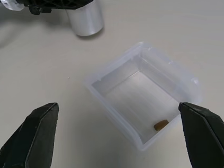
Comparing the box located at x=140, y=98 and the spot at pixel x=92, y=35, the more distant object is the spot at pixel x=92, y=35.
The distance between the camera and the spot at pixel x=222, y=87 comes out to 11.1 inches.
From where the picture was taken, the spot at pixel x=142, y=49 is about 11.6 inches away.
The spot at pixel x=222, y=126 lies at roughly 3.7 inches from the camera.
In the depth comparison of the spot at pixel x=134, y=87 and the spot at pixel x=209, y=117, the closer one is the spot at pixel x=209, y=117.
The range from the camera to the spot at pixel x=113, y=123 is 10.1 inches.
